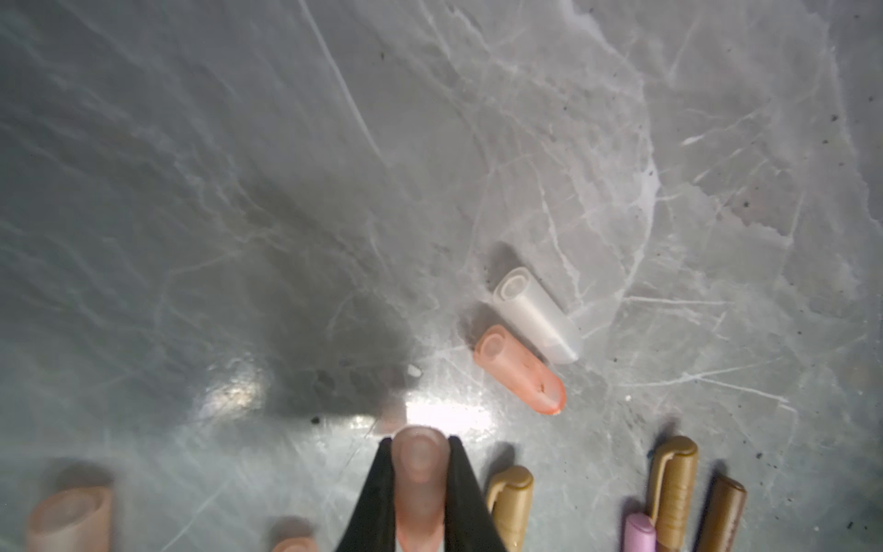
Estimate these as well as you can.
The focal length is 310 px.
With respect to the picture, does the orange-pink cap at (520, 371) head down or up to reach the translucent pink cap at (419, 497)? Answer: down
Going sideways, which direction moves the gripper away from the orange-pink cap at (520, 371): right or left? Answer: left
